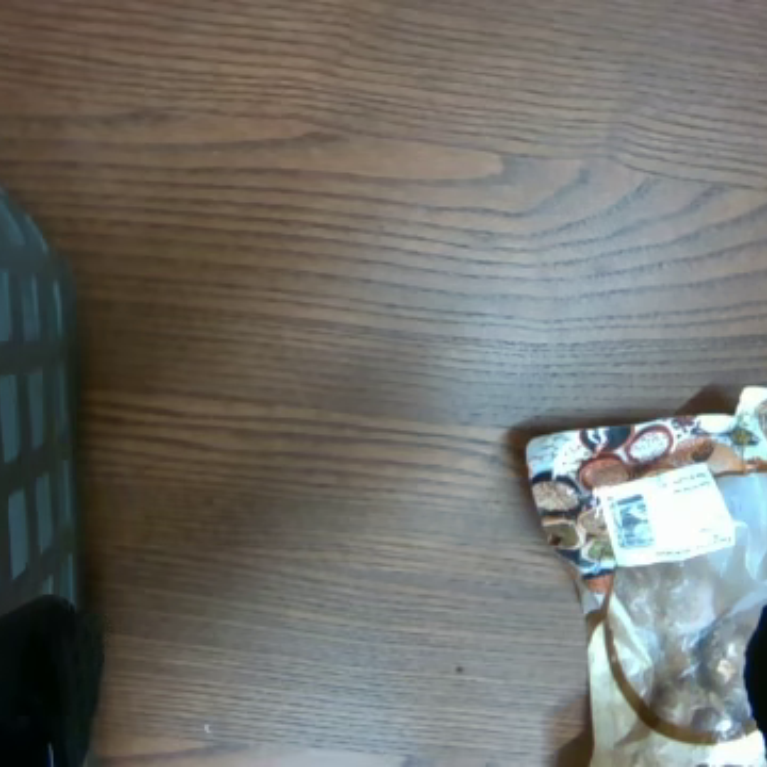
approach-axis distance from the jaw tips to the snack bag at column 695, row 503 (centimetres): 16.6
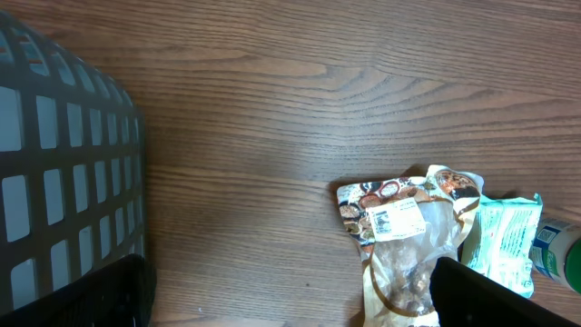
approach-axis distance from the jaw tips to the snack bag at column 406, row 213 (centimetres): 16.7
